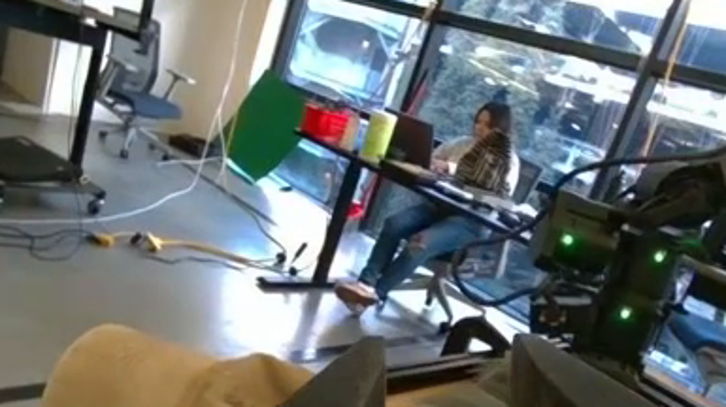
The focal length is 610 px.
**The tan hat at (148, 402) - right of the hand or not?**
No

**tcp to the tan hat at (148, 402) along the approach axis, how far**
Something like 19.9 cm.

